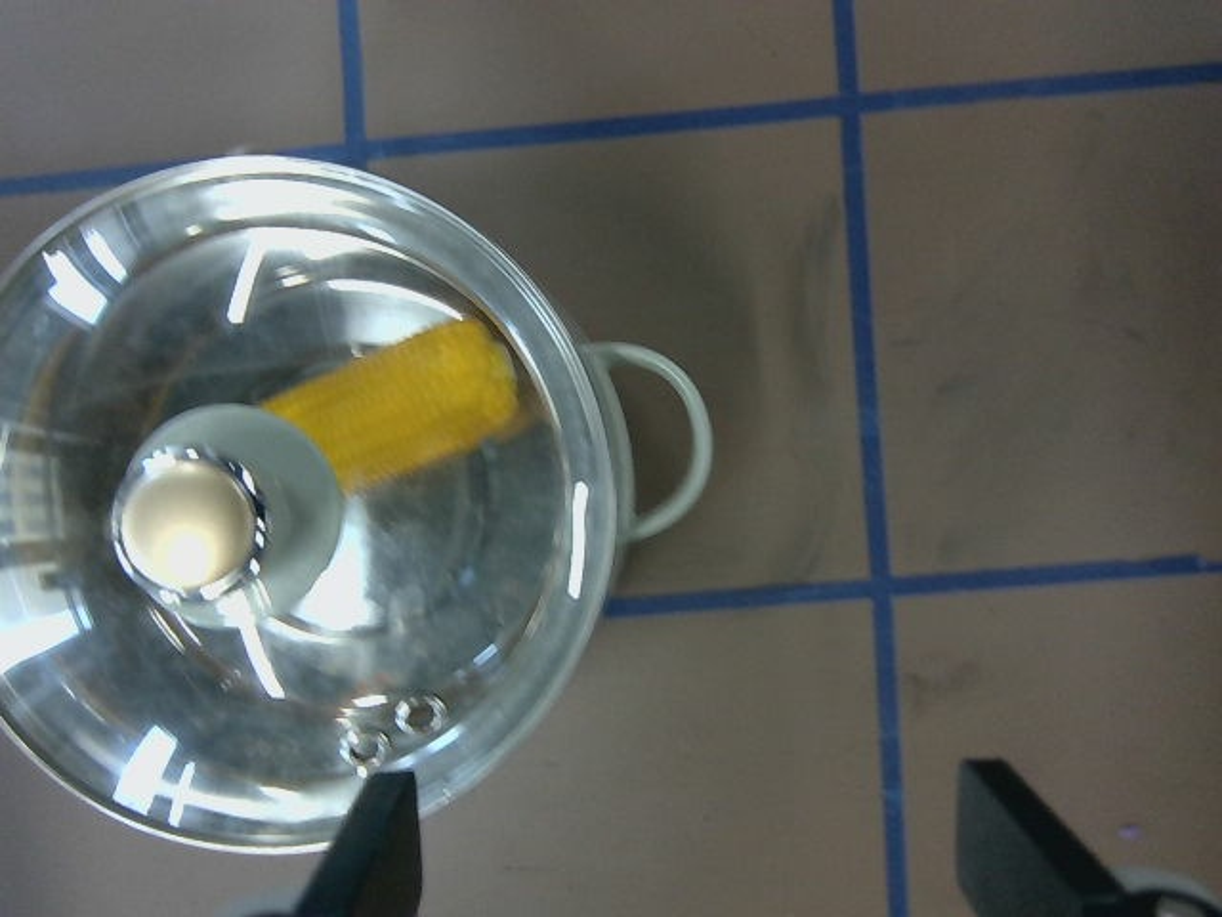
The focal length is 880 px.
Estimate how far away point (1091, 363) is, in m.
0.423
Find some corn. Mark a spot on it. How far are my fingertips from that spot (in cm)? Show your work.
Where the fingertips would meet: pixel (682, 784), depth ≈ 16.0 cm
Corn: pixel (403, 402), depth ≈ 34.0 cm
Forward = object depth - fingertip depth = 34.0 - 16.0 = 18.0 cm
Right of the fingertips ≈ -9.5 cm
Down from the fingertips ≈ -8.0 cm
Total distance = √(forward² + right² + down²) = √(18.0² + (-9.5)² + (-8.0)²) = 21.9 cm
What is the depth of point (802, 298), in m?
0.427
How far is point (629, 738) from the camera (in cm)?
43.3
